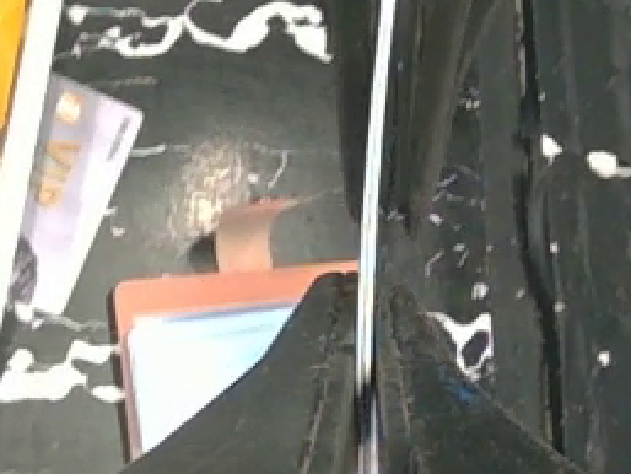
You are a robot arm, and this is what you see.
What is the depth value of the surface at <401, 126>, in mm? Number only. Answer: 159
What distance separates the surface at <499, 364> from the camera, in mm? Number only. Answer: 443
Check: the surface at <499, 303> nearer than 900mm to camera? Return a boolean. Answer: True
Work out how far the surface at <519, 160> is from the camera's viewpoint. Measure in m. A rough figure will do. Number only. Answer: 0.48
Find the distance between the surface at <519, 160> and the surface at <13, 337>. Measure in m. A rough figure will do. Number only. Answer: 0.23
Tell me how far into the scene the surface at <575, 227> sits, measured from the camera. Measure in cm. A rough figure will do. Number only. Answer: 47
